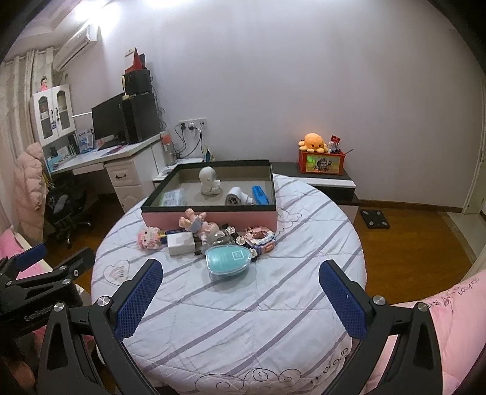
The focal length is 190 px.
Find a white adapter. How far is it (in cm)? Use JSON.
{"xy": [181, 244], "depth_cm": 31.6}
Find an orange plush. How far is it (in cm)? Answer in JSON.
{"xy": [314, 142], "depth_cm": 114.5}
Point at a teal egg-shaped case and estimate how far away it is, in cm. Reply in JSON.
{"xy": [228, 260], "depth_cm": 27.0}
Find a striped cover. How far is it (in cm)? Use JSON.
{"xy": [243, 303], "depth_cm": 23.4}
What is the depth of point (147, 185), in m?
1.26
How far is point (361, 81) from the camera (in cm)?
95.6
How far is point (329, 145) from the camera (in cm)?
129.5
